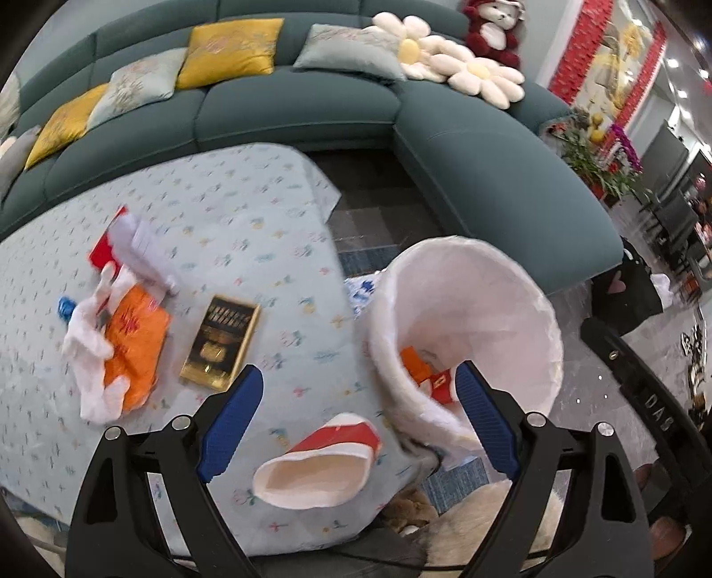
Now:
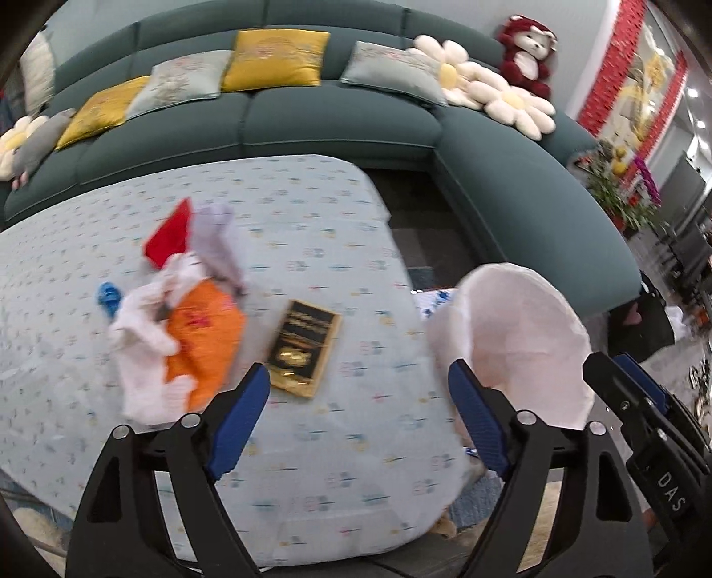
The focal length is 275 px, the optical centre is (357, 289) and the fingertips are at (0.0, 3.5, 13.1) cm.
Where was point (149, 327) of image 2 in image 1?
[90, 334]
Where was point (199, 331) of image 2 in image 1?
[130, 334]
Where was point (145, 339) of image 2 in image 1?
[87, 346]
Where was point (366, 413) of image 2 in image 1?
[286, 407]
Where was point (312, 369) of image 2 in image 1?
[232, 364]
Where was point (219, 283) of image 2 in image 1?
[149, 286]
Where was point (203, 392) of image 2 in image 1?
[137, 391]
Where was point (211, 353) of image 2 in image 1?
[140, 354]
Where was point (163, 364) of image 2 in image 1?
[103, 368]
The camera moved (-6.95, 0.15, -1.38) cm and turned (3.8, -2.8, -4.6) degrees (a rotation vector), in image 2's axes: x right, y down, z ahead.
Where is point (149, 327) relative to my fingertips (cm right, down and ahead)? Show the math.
Same point in image 1: (90, 334)
Lens distortion: too large to triangulate
Depth ~ 18.2 cm
Right of the camera ~ -17.5 cm
Down from the camera ~ 3.2 cm
From the fingertips = (right, down, depth) - fingertips = (-17.5, 3.2, 18.2) - (0.0, 3.5, 13.1) = (-17.5, -0.3, 5.1) cm
Would the fingertips close on that exact spot? no
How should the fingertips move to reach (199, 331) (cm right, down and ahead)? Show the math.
Same point in image 1: (130, 334)
Lens distortion: too large to triangulate
Depth ~ 21.3 cm
Right of the camera ~ -14.0 cm
Down from the camera ~ 3.8 cm
From the fingertips = (right, down, depth) - fingertips = (-14.0, 3.8, 21.3) - (0.0, 3.5, 13.1) = (-14.0, 0.3, 8.2) cm
Would the fingertips close on that exact spot? no
